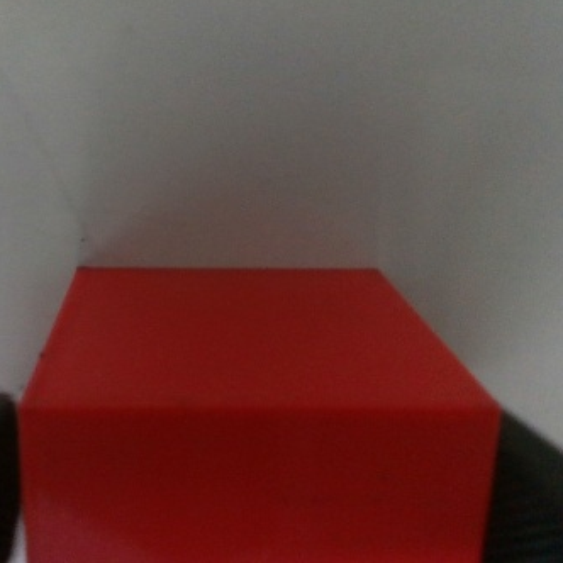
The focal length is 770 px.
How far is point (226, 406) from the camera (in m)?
0.083
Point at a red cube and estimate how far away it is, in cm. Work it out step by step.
Location: (260, 421)
Endpoints: (19, 415), (499, 415)
Size in pixels = 499 − 19 = 480 px
True size ≈ 5.5 cm
Depth = focal length × true size ÷ size in pixels = 770 × 5.5 ÷ 480 = 8.8 cm
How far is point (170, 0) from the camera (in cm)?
11.1
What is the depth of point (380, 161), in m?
0.118
